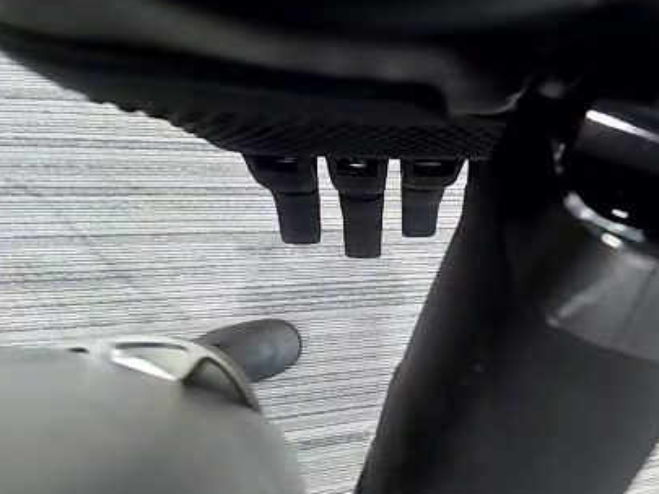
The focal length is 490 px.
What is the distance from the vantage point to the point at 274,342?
0.553 m

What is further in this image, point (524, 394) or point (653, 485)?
point (653, 485)

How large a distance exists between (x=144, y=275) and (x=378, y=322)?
28.2 centimetres

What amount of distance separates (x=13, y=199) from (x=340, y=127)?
2.149ft

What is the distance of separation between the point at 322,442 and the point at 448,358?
552mm

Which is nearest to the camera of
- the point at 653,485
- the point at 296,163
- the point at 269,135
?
the point at 269,135

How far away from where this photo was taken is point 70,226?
2.063ft

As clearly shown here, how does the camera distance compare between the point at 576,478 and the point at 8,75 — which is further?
the point at 8,75

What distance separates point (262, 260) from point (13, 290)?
26.9 cm

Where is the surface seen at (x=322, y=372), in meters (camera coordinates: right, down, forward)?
(-0.006, 0.147, 0.583)

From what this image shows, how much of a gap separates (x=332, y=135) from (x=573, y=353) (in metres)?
0.049

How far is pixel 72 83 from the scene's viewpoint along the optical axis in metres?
0.070

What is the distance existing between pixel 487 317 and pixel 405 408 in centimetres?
2.6

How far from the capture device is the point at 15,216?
626 millimetres

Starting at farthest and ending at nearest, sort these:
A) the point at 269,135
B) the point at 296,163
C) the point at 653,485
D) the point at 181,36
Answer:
1. the point at 653,485
2. the point at 296,163
3. the point at 269,135
4. the point at 181,36

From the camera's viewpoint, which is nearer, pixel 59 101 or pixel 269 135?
pixel 269 135

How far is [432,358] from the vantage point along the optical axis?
0.075 m

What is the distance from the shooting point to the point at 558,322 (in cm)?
5.5

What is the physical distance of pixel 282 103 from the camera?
0.068 meters

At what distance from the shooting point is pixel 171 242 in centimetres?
63.4

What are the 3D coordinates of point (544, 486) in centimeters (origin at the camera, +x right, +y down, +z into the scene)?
(3.0, 3.4, 6.5)

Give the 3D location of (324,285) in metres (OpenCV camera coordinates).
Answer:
(-0.004, 0.046, 0.602)

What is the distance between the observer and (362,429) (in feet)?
1.935
